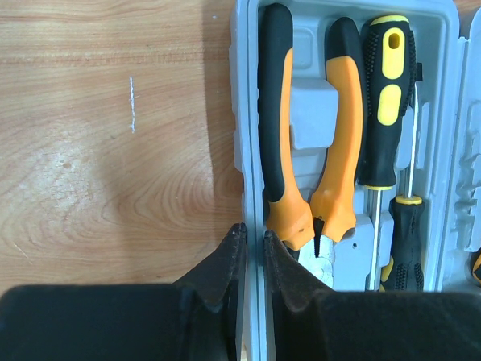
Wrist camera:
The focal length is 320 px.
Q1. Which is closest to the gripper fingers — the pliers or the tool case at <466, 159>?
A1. the pliers

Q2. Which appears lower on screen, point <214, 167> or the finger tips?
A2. the finger tips

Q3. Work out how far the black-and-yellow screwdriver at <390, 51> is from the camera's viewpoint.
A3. 145 millimetres

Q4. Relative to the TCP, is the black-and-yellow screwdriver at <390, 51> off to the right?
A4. yes

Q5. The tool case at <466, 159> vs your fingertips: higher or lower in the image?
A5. higher

